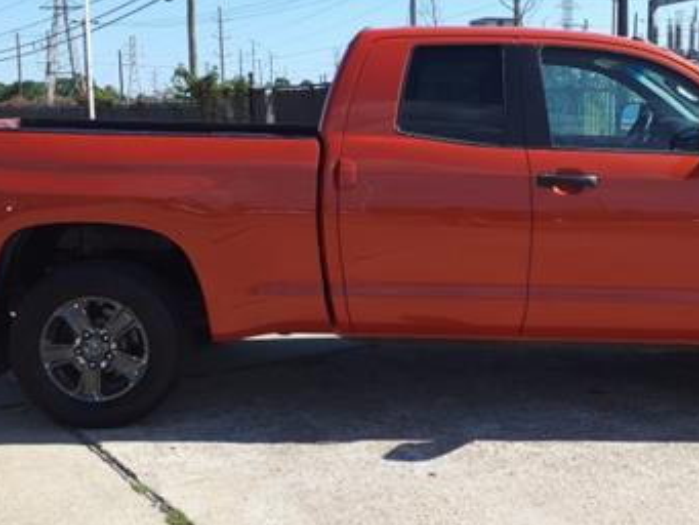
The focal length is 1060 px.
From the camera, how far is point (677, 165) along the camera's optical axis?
478cm

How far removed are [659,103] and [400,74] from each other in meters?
1.24

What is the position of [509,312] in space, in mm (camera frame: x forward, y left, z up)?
(4981, -758, -238)

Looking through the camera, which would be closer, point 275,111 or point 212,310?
point 212,310

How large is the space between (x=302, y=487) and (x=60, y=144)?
78.2 inches

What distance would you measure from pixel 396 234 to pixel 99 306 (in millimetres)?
1494

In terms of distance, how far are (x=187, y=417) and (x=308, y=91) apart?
1866 cm

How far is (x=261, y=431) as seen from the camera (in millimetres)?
5218

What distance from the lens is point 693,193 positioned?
15.5 feet

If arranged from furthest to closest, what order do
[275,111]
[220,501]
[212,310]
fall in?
[275,111]
[212,310]
[220,501]

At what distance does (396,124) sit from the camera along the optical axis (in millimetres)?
5002

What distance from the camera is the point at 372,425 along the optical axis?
17.1 feet

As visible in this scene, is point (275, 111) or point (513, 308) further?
point (275, 111)

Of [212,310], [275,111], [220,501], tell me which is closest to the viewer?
[220,501]

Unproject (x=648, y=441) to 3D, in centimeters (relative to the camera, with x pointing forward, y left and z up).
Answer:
(486, -139, -84)

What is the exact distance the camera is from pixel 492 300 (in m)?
4.97

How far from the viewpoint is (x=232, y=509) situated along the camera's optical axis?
4.29 m

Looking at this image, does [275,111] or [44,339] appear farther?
[275,111]

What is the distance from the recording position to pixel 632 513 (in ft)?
13.3

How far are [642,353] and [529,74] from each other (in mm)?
2248

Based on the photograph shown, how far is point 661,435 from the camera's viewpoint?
16.2 feet

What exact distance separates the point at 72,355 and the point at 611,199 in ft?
8.76

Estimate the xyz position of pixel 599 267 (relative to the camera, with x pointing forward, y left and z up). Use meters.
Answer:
(4.84, -1.16, -0.02)
